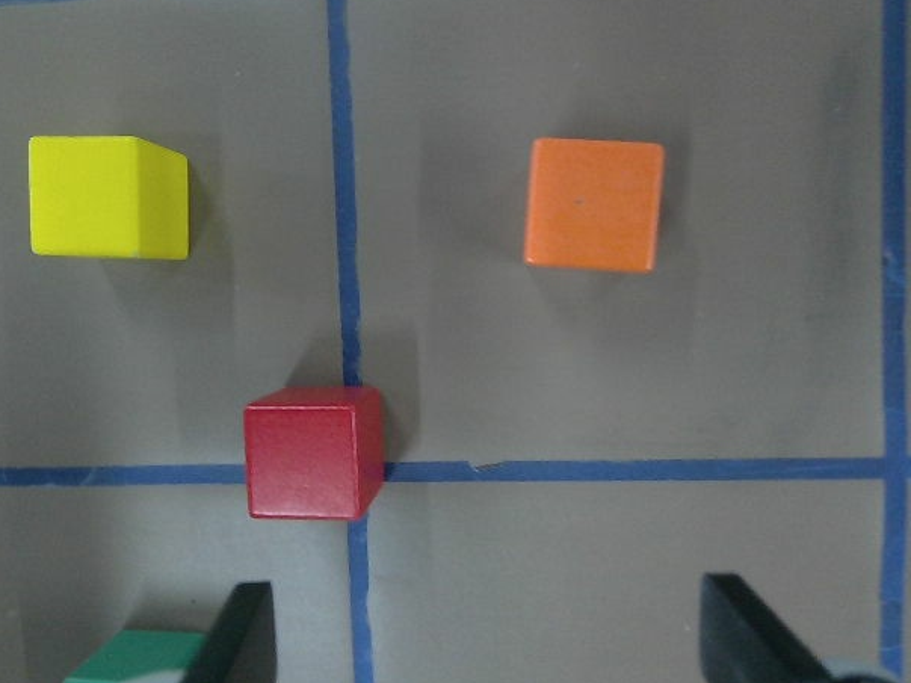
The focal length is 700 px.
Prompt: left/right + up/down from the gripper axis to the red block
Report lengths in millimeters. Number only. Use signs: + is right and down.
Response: (-60, -2)

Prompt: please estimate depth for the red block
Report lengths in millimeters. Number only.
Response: 290

